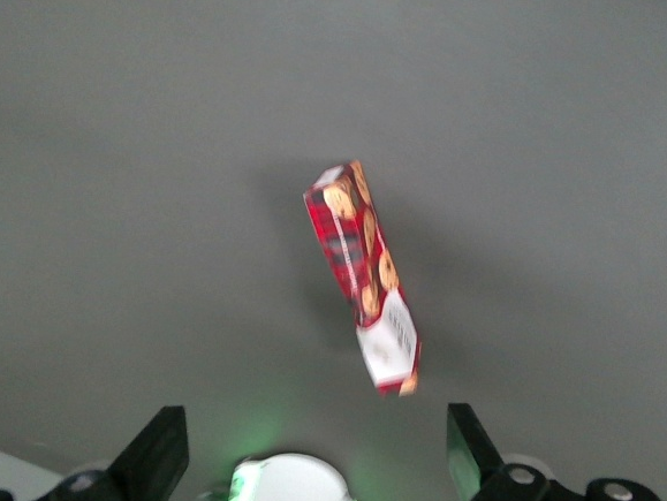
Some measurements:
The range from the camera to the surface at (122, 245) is 0.560 m.
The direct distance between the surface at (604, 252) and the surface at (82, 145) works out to 0.596 m.
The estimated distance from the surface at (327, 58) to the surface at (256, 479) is 0.574 m.
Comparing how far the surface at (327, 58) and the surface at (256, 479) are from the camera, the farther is the surface at (256, 479).
